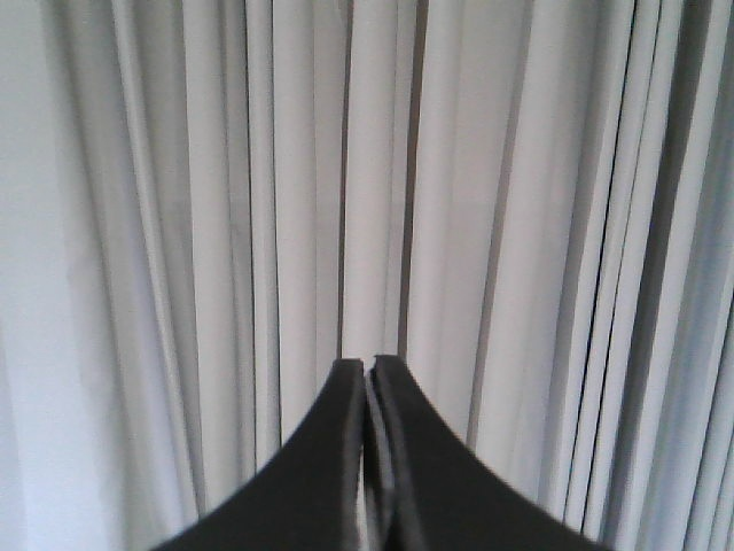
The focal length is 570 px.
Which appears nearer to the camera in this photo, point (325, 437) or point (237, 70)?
point (325, 437)

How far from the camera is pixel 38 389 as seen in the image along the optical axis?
74.2cm

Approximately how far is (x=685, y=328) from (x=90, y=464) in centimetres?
82.7

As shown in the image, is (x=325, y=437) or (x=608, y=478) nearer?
(x=325, y=437)

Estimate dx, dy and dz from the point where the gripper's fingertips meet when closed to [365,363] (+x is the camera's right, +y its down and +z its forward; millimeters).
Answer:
(-4, 103, 589)

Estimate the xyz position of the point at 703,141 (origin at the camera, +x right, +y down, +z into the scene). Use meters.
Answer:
(0.417, -0.143, 0.716)

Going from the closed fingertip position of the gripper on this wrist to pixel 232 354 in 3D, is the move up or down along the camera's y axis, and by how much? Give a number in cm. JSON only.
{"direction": "down", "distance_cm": 11.2}

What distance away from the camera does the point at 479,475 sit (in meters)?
0.07

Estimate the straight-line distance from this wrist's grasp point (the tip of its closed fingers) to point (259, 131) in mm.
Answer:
638

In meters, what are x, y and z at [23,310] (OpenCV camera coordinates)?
(-0.431, 0.067, 0.716)

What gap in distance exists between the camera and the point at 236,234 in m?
0.79

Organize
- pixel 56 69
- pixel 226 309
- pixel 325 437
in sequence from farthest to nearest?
pixel 226 309
pixel 56 69
pixel 325 437

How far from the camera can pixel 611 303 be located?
79.5 cm

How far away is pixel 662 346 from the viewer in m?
0.80

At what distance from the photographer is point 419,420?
0.290 feet

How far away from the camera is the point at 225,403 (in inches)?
33.58

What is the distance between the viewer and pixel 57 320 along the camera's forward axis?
0.72 m

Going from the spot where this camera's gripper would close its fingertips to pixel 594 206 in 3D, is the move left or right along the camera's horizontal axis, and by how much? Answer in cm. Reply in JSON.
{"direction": "right", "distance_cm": 29.3}

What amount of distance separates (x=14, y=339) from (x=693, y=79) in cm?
90.9

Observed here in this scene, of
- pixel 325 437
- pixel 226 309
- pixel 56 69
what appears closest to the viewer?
pixel 325 437

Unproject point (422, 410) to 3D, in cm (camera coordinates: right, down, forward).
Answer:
(0.9, 2.5, 9.2)

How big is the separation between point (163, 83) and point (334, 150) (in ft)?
0.76

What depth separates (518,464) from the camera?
3.502 ft

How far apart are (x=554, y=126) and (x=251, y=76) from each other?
16.93 inches

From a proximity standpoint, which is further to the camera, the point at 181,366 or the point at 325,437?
the point at 181,366

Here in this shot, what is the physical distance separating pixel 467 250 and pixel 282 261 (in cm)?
26.7

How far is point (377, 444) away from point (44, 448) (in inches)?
32.72
